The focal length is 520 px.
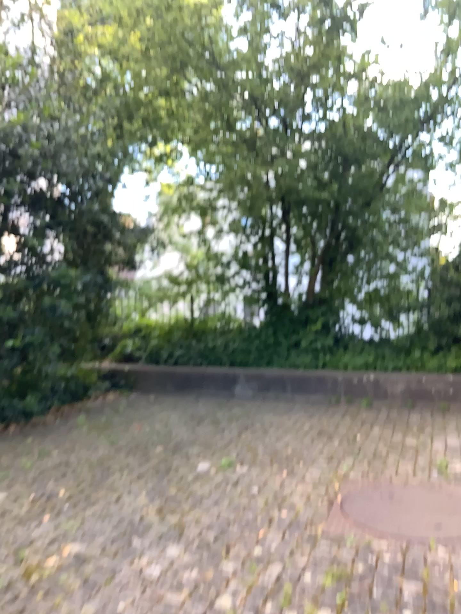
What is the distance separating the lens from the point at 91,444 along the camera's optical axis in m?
4.19

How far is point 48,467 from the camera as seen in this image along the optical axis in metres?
3.66

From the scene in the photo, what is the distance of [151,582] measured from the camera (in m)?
2.24

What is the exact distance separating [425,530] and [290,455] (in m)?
1.34

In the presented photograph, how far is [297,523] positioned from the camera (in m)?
2.83

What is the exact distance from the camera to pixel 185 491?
10.7ft

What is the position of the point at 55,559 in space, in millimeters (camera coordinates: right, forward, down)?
(-827, 2449, 1228)

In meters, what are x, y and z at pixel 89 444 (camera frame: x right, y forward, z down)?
(-1.14, 4.19, 1.17)

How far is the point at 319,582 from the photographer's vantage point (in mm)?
2223

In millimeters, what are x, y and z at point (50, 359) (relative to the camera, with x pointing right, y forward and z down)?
(-1579, 4551, 525)

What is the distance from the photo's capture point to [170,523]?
2826 mm

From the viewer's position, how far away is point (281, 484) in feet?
11.1

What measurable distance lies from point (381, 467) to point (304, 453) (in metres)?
0.59

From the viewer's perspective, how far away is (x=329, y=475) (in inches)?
140

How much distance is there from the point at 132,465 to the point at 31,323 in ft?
5.45
